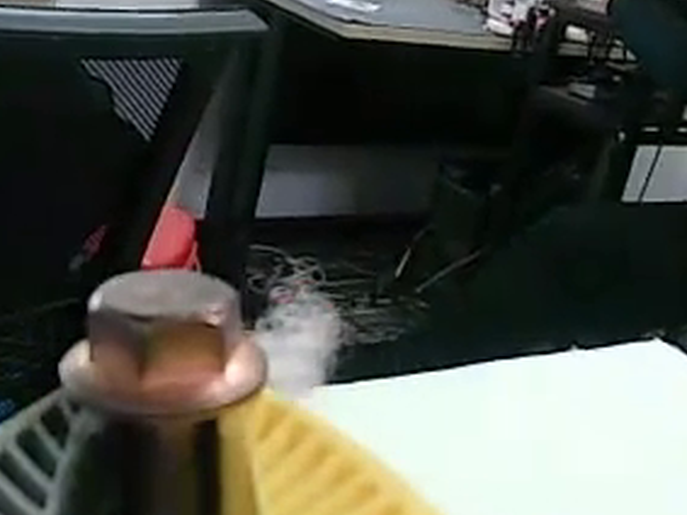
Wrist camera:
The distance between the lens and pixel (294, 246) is 2.7 metres.
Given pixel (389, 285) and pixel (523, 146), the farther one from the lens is pixel (389, 285).
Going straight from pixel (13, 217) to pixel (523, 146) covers 1.7 metres.
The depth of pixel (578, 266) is 1.8 metres.
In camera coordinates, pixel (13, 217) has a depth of 0.7 metres.
